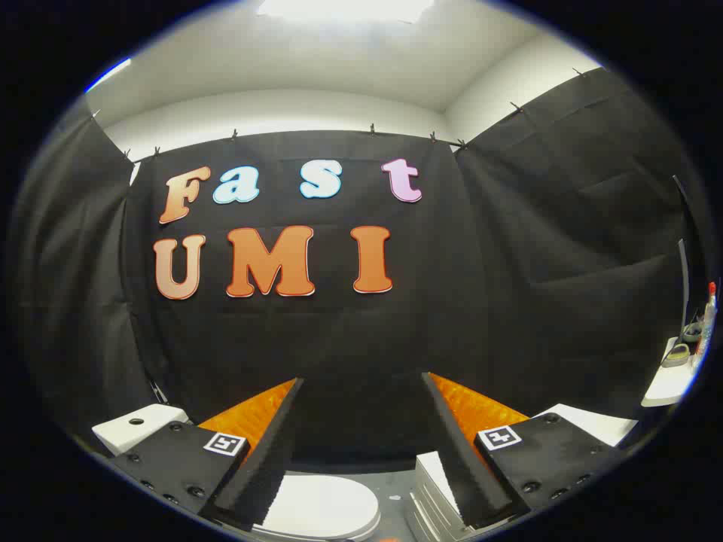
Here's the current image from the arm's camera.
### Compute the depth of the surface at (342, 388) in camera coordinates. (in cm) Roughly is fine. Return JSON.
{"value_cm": 95}

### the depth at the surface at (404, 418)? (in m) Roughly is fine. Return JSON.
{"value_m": 0.94}

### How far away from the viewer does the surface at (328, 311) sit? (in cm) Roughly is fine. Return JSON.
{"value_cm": 102}

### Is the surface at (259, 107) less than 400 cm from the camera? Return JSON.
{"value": true}

